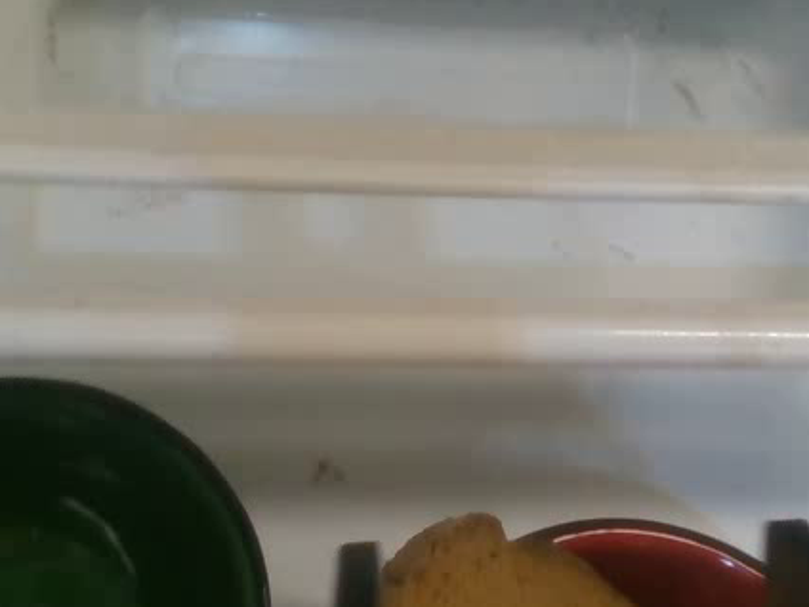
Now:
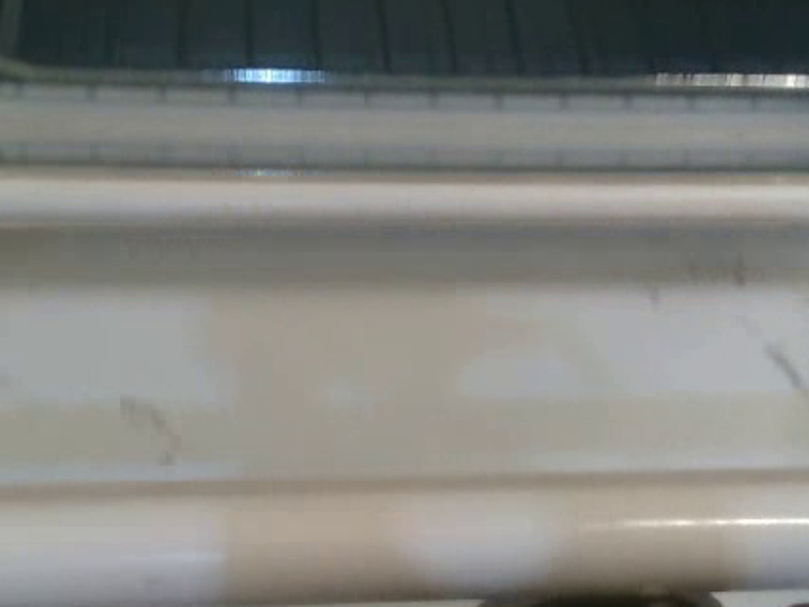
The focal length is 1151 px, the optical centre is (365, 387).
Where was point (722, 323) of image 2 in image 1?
[641, 61]
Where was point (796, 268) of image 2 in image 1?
[709, 19]
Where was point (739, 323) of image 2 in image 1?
[655, 62]
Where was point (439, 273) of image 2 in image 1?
[416, 10]
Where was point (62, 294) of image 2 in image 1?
[109, 12]
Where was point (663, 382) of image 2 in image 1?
[587, 106]
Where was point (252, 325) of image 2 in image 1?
[262, 45]
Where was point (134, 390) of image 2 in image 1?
[168, 91]
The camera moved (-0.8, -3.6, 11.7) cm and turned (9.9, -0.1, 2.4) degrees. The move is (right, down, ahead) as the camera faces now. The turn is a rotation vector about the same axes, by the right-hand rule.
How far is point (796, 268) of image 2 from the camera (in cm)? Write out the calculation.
In image 1: (709, 19)
Lens distortion: small
With the camera's turn undone = (709, 19) rotated by (-9.9, 0.1, -2.4) degrees = (687, 215)
Shift in x = 687 − 796 = -109 px
Pixels from centre = 687 − 365 = 322 px
Depth = (focal length × move right − pixels from centre × move ahead) / shift = (1151 × (-0.8) − 322 × 11.7) / (-109) = (-920.8 − 3767.4) / (-109) = -4688.2 / (-109) = 43.0 cm
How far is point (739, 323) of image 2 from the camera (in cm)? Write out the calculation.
In image 1: (655, 62)
Lens distortion: small
With the camera's turn undone = (655, 62) rotated by (-9.9, 0.1, -2.4) degrees = (638, 257)
Shift in x = 638 − 739 = -101 px
Pixels from centre = 638 − 365 = 273 px
Depth = (focal length × move right − pixels from centre × move ahead) / shift = (1151 × (-0.8) − 273 × 11.7) / (-101) = (-920.8 − 3194.1) / (-101) = -4114.9 / (-101) = 40.7 cm
